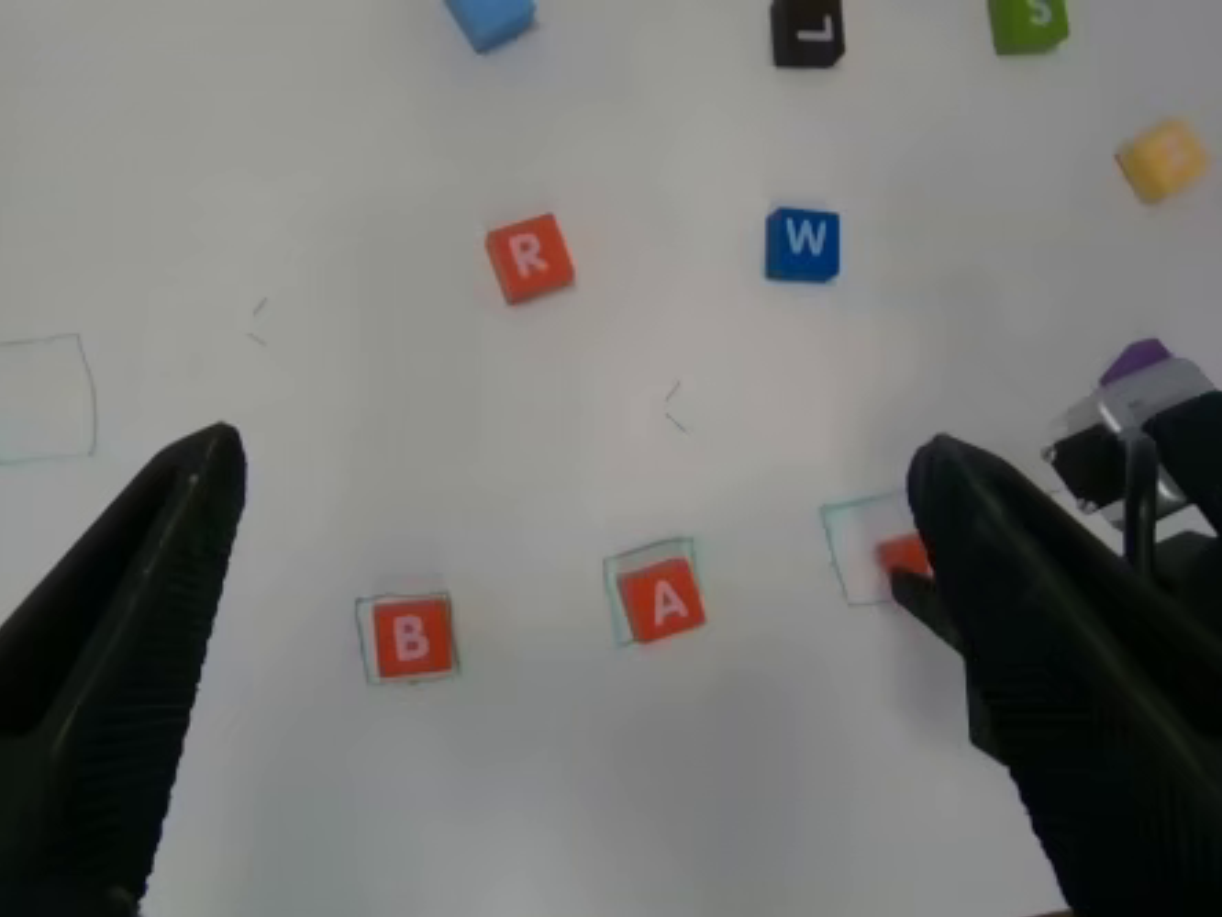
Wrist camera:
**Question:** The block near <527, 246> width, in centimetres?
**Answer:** 3.1 centimetres

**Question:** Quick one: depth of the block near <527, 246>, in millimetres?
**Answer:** 381 millimetres

